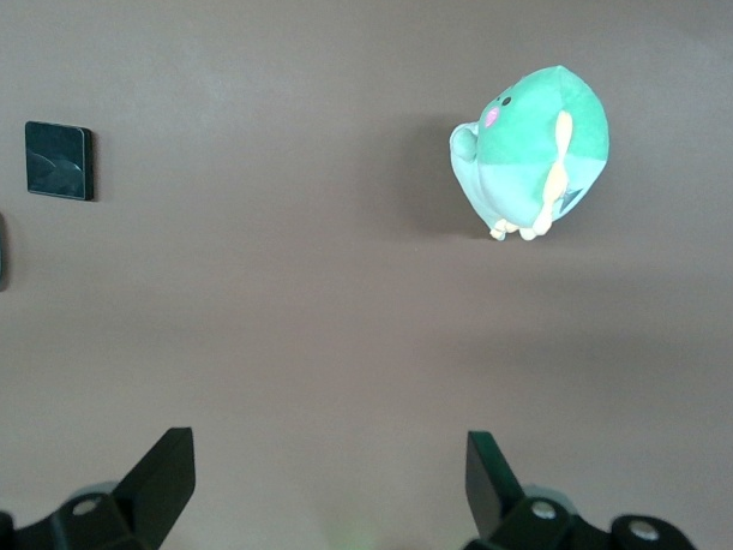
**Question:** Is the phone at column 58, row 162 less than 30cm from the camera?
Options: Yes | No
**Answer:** No

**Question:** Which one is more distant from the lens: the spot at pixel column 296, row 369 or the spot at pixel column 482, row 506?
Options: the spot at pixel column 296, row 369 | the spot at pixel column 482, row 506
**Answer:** the spot at pixel column 296, row 369

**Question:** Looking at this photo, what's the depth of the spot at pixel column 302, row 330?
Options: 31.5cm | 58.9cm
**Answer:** 58.9cm

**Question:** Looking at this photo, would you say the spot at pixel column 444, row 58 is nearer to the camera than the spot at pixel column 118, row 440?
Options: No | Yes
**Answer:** Yes

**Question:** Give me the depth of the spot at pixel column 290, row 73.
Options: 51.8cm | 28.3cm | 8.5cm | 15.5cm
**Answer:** 51.8cm

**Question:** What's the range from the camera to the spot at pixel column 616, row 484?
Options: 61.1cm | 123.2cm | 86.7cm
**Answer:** 61.1cm

